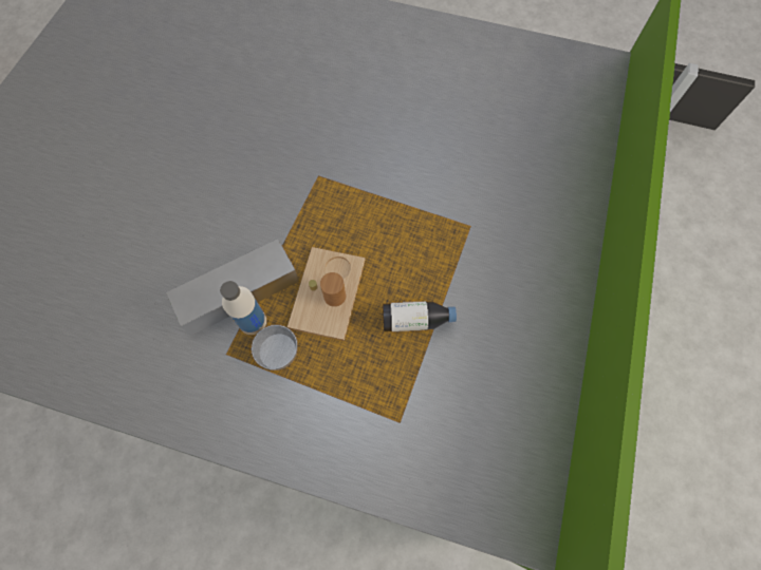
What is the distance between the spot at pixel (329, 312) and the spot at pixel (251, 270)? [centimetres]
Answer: 17 cm.
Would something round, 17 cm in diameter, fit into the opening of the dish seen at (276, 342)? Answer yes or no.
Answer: No.
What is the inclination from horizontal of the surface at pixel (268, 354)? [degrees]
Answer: 0 degrees.
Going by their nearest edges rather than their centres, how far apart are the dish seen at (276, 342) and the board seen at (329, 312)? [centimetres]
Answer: 1 cm.
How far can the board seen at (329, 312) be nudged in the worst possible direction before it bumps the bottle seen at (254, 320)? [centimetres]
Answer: 4 cm.
